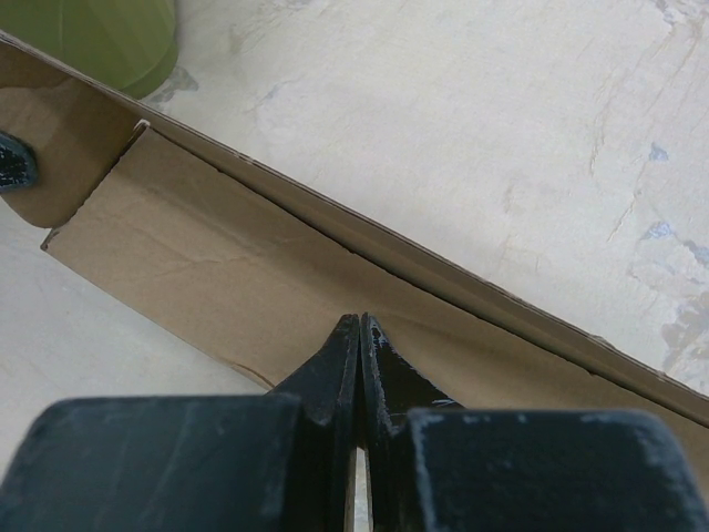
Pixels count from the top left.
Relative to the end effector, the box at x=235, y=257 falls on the left.
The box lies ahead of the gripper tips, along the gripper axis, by 22 mm.
